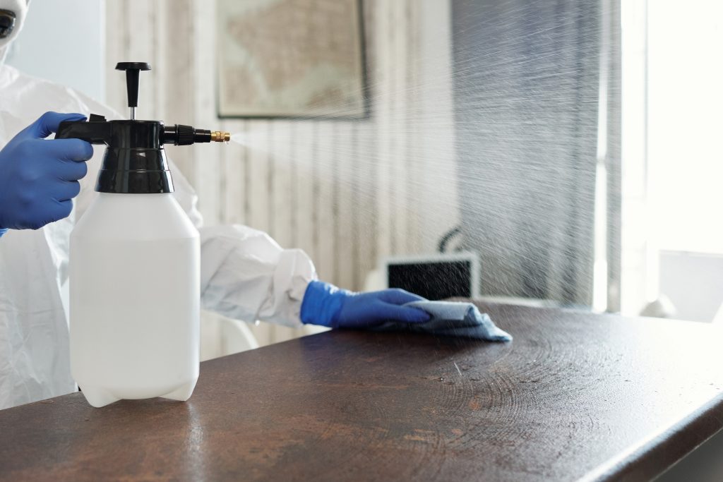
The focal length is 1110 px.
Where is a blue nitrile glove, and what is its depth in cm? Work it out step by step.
Pixel: (357, 307)
Endpoints: (302, 304), (428, 314)
Apparent size = √((428 − 302)² + (314 − 304)²) = 126 px
Real size ≈ 17.1 cm
Distance = focal length × real size ÷ apparent size = 1110 × 17.1 ÷ 126 = 150.6 cm
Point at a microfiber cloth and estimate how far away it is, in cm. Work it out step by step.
Pixel: (450, 322)
Endpoints: (373, 327), (511, 336)
Apparent size = √((511 − 373)² + (336 − 327)²) = 138 px
Real size ≈ 17.5 cm
Distance = focal length × real size ÷ apparent size = 1110 × 17.5 ÷ 138 = 140.8 cm
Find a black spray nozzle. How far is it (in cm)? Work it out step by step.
Pixel: (136, 133)
Endpoints: (58, 130), (230, 137)
Apparent size = √((230 − 58)² + (137 − 130)²) = 172 px
Real size ≈ 17.1 cm
Distance = focal length × real size ÷ apparent size = 1110 × 17.1 ÷ 172 = 110.4 cm
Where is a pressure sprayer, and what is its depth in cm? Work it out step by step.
Pixel: (133, 264)
Endpoints: (133, 62), (133, 397)
Apparent size = 397 − 62 = 335 px
Real size ≈ 32.9 cm
Distance = focal length × real size ÷ apparent size = 1110 × 32.9 ÷ 335 = 109.0 cm
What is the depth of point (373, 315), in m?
1.460
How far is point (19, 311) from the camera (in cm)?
150.6
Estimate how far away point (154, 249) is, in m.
1.077
